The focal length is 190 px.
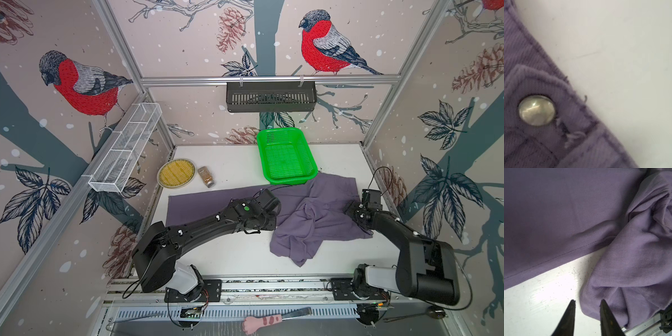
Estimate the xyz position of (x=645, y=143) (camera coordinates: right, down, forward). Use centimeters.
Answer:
(2.8, 2.9, 10.8)

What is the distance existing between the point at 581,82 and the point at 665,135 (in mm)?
48

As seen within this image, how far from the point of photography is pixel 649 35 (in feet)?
0.381

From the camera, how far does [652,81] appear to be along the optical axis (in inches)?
4.44

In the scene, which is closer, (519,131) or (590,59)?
(519,131)

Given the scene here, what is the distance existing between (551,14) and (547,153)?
7.4 centimetres

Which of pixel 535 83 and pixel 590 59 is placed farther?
pixel 590 59

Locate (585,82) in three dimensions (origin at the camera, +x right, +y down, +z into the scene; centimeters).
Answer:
(-0.2, -0.1, 11.1)

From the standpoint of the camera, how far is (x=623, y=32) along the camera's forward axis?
0.379 feet

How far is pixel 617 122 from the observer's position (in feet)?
0.357

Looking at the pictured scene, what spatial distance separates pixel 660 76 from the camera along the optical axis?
4.47 inches

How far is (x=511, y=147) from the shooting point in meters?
0.089

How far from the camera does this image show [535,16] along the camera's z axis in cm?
11.4

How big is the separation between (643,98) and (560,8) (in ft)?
0.213

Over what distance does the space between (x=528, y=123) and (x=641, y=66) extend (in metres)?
0.065

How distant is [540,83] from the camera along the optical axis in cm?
8.7

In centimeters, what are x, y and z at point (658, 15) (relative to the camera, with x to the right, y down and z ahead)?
(3.3, -3.2, 11.8)

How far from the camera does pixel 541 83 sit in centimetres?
8.7

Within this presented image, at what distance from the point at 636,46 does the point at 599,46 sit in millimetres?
19

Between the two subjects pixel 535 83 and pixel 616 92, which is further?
pixel 616 92
